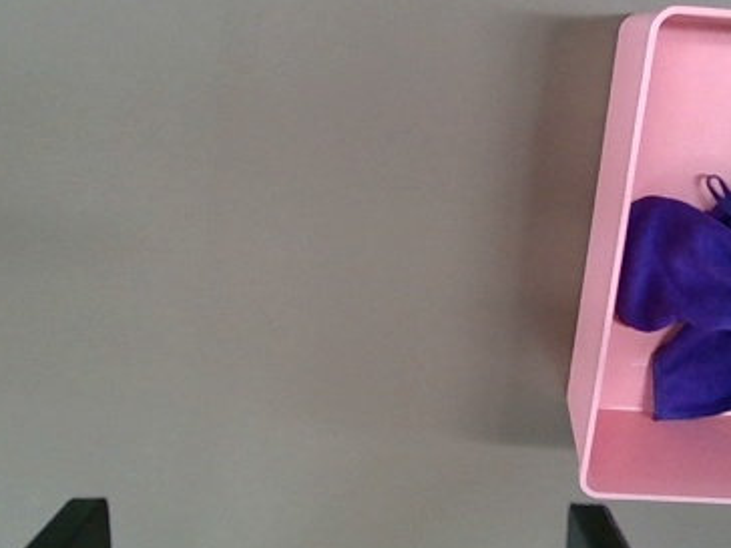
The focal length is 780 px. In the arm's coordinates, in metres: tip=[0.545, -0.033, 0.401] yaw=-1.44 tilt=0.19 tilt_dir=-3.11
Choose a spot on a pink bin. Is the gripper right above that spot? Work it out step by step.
Pink bin: pixel (603, 257)
Where the gripper would land: (387, 149)
Error right in the image ≈ 0.144 m
Error up in the image ≈ -0.062 m
Image right, in the arm's axes = (cos(yaw), sin(yaw)) = (cos(-1.44), sin(-1.44)) = (0.130, -0.991)
Image up, in the arm's axes = (-sin(yaw), cos(yaw)) = (0.991, 0.130)
Move = error right · image right + error up · image up = 0.144 · (0.130, -0.991) + (-0.062) · (0.991, 0.130) = (-0.043, -0.151) m
Goal = tip + move = (0.545, -0.033) + (-0.043, -0.151) = (0.502, -0.184) m
Distance to move = √((-0.043)² + (-0.151)²) = 0.157 m
Lined up (within 0.02 m)? 0.157 ≥ 0.02, so no
